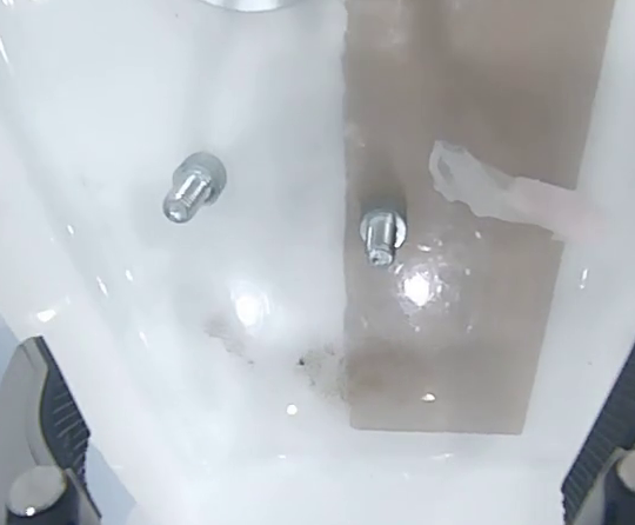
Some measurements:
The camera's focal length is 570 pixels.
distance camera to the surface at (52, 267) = 0.175 metres
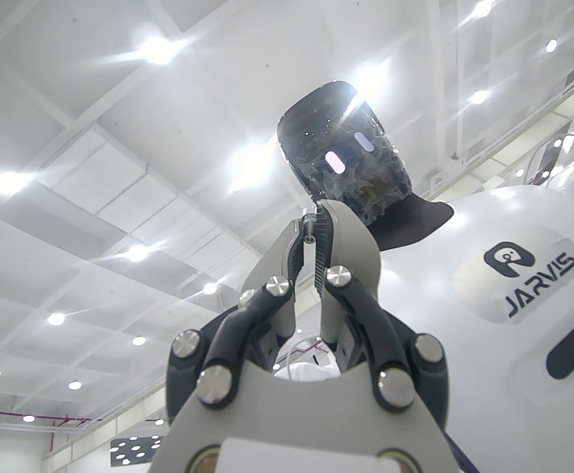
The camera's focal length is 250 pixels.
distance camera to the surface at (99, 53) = 2.363 metres
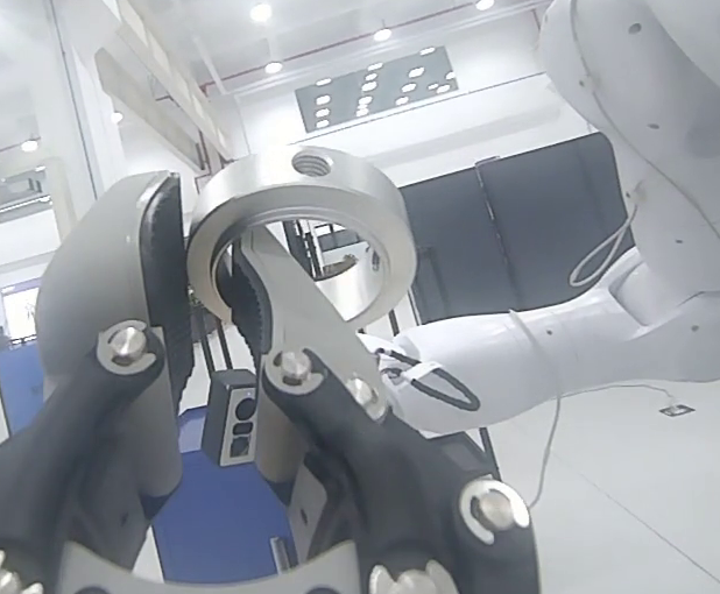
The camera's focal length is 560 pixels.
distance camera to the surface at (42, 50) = 3.035 metres
